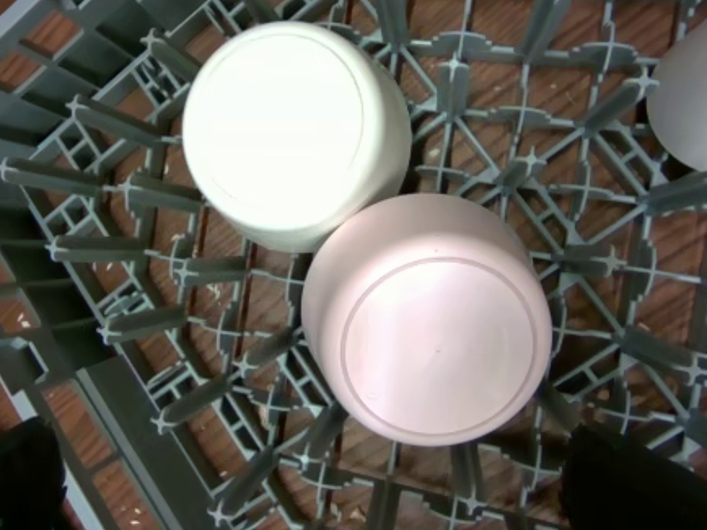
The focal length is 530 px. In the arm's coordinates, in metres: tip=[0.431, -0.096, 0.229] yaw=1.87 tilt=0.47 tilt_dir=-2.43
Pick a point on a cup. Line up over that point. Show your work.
Cup: pixel (425, 318)
Going straight down, the gripper lands at: (374, 338)
Offset right in the image ~ 0.021 m
Offset up in the image ~ 0.009 m
Image right, in the arm's axes = (cos(yaw), sin(yaw)) = (cos(1.87), sin(1.87)) = (-0.295, 0.956)
Image up, in the arm's axes = (-sin(yaw), cos(yaw)) = (-0.956, -0.295)
Move = offset right * image right + offset up * image up = 0.021 * (-0.295, 0.956) + 0.009 * (-0.956, -0.295) = (-0.015, 0.017) m
Goal = tip + move = (0.431, -0.096) + (-0.015, 0.017) = (0.416, -0.079) m
Length of the move = sqrt((-0.015)**2 + 0.017**2) = 0.023 m
Lined up before the move (within 0.02 m)? 0.023 >= 0.02, so no
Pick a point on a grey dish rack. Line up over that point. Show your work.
Grey dish rack: pixel (39, 180)
Going straight down, the gripper lands at: (374, 338)
Offset right in the image ~ -0.191 m
Offset up in the image ~ 0.077 m
Image right, in the arm's axes = (cos(yaw), sin(yaw)) = (cos(1.87), sin(1.87)) = (-0.295, 0.956)
Image up, in the arm's axes = (-sin(yaw), cos(yaw)) = (-0.956, -0.295)
Move = offset right * image right + offset up * image up = -0.191 * (-0.295, 0.956) + 0.077 * (-0.956, -0.295) = (-0.017, -0.205) m
Goal = tip + move = (0.431, -0.096) + (-0.017, -0.205) = (0.414, -0.301) m
Length of the move = sqrt((-0.017)**2 + (-0.205)**2) = 0.206 m
Lined up before the move (within 0.02 m)? 0.206 >= 0.02, so no
